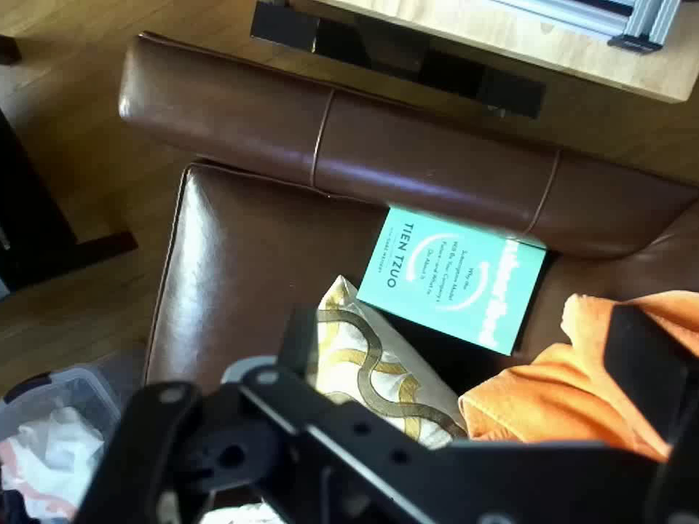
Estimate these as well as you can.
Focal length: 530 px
> What's the length of the vector from the book at column 448, row 279 to the armrest at column 426, row 160? Give it in inches. Number only.
8.1
> What depth would a depth sensor at the camera report for the armrest at column 426, row 160? Give it in inches. Number only.
24.6
> Which is nearer in depth, the point at column 487, row 197 or the book at column 448, row 279?
point at column 487, row 197
> How far away from the viewer does the seat at column 237, row 276 sit? Give it in inches. Number only.
32.9
> Kindly provide the distance between the seat at column 237, row 276 and the point at column 487, row 197. Give it in inches. Number only.
16.0
